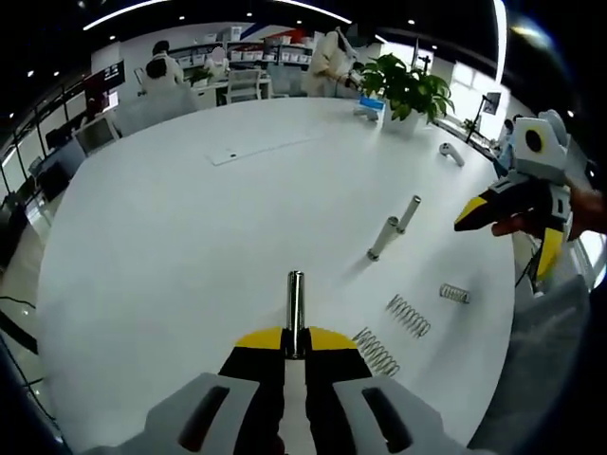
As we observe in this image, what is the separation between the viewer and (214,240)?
221 millimetres

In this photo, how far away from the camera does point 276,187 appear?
302 millimetres

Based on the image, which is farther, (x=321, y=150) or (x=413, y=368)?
(x=321, y=150)

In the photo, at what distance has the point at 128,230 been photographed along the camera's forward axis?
0.216m

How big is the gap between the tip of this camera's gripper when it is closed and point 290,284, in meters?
0.034

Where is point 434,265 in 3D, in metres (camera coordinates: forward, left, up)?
(0.222, -0.183, -0.040)

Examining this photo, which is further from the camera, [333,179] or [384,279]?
[333,179]

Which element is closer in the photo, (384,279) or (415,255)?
(384,279)

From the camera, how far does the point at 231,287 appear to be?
0.184m

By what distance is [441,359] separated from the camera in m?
0.137

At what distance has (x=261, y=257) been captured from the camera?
0.212m

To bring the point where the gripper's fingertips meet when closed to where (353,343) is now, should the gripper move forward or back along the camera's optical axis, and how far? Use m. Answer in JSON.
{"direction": "back", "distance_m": 0.033}

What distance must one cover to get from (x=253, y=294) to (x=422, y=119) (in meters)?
0.861

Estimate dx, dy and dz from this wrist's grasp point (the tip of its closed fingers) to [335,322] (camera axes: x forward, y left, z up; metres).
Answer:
(0.053, -0.030, -0.020)

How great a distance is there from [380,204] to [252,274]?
0.733 ft

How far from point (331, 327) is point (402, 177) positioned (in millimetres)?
358

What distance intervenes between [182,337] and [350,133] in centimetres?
63.5

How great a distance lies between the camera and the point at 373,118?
2.420ft

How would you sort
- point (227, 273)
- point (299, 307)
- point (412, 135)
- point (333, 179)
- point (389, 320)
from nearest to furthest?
point (299, 307) < point (389, 320) < point (227, 273) < point (333, 179) < point (412, 135)

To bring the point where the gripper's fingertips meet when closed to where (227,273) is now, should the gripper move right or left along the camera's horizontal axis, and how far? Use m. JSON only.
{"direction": "left", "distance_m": 0.076}

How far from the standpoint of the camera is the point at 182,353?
0.433 feet

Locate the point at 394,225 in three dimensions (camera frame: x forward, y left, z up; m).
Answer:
(0.182, -0.094, 0.011)

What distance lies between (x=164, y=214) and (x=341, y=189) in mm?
277

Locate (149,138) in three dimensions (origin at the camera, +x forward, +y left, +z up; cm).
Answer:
(48.3, 50.7, 33.1)

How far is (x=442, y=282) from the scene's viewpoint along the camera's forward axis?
0.204m

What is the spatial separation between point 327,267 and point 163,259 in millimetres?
189

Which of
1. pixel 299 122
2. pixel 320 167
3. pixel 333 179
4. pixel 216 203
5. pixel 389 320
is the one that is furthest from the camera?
pixel 299 122
